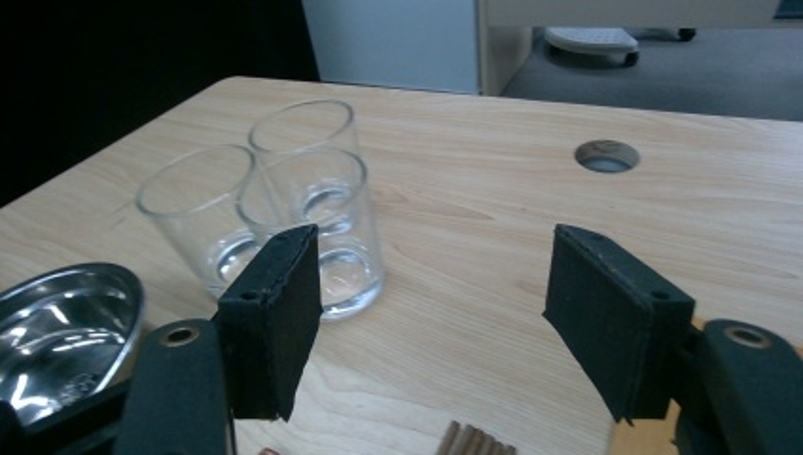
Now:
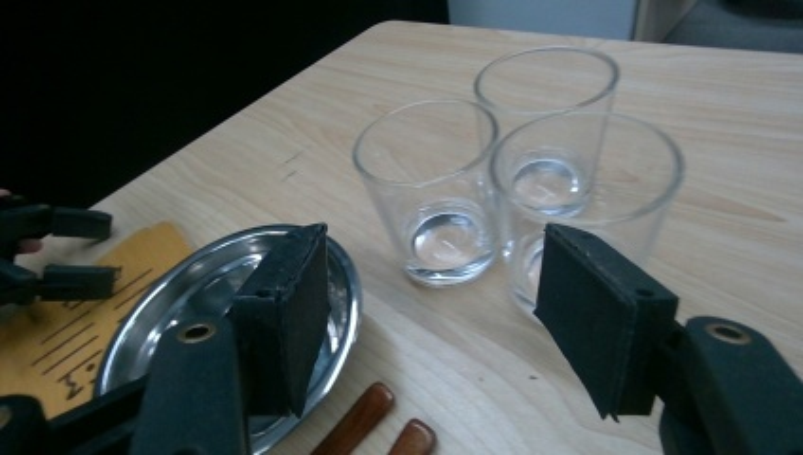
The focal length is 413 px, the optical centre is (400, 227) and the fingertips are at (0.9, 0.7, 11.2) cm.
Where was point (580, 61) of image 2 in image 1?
[333, 110]
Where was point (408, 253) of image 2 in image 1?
[211, 277]
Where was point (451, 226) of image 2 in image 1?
[251, 250]
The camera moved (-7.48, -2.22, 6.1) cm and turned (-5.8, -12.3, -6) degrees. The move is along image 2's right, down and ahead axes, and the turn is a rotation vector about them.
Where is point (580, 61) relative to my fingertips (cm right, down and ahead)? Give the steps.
Match in image 1: (333, 110)
Lens distortion: small
Corrected for the turn = (333, 110) rotated by (5.8, 12.3, 6) degrees = (437, 63)
Disparity in x = 437 - 580 = -143 px
Pixels from centre = 437 - 400 = 37 px
Depth = (focal length * move right - pixels from centre * move ahead) / disparity = (413 * (-7.48) - 37 * 6.1) / (-143) = (-3089.24 - 225.7) / (-143) = -3314.94 / (-143) = 23.2 cm
Right of the camera = (x - centre x) * depth / focal length = (580 - 400) * 23.2 / 413 = 10.1 cm
Down from the camera = (y - centre y) * depth / focal length = (61 - 227) * 23.2 / 413 = -9.3 cm
From the fingertips = (right, down, depth) - fingertips = (10.1, -9.3, 23.2) - (0.9, 0.7, 11.2) = (9.2, -10.0, 12.0) cm
Would closing now pinch that exact spot? no
